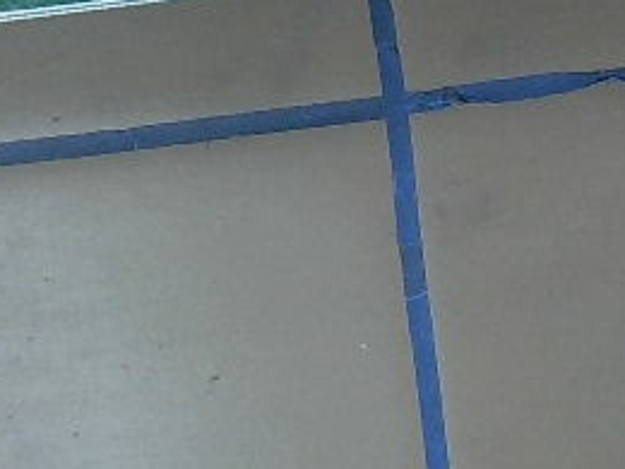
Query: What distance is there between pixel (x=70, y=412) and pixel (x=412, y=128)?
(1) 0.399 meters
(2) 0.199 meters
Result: 2
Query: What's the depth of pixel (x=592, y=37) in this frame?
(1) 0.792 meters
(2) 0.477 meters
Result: 2
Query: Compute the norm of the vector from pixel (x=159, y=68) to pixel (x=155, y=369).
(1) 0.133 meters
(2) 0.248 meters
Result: 1
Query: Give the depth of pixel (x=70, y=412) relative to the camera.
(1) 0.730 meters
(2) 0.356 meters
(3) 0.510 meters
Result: 3
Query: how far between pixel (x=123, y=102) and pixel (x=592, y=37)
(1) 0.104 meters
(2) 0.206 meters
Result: 2
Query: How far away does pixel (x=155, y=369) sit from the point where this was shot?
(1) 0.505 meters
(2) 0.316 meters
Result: 1
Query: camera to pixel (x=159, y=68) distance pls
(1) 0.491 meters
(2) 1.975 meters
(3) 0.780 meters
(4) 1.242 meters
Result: 1
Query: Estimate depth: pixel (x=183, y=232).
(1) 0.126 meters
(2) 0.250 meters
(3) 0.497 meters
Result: 3
